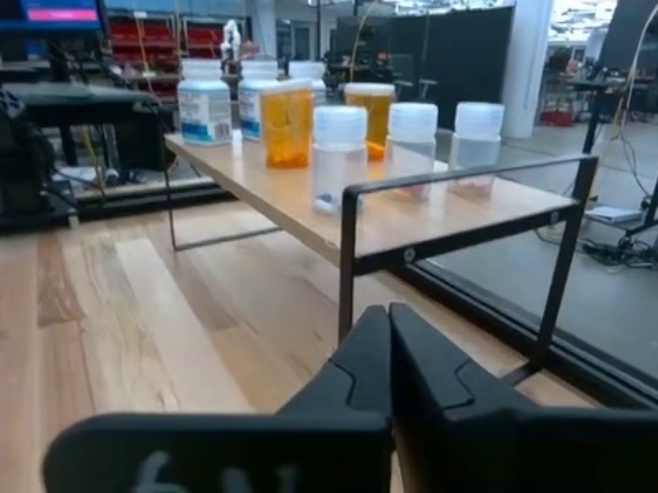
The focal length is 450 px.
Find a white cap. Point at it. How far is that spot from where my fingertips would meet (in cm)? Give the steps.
Where the fingertips would meet: pixel (381, 325), depth ≈ 10.9 cm
White cap: pixel (411, 117), depth ≈ 29.3 cm
Ahead = object depth − fingertip depth = 29.3 − 10.9 = 18.4 cm
Right of the fingertips ≈ 3.8 cm
Down from the fingertips ≈ -10.6 cm
Distance = √(ahead² + right² + down²) = √(18.4² + 3.8² + (-10.6)²) = 21.6 cm
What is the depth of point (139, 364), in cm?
36.2
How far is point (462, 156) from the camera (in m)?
0.32
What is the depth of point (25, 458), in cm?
27.7
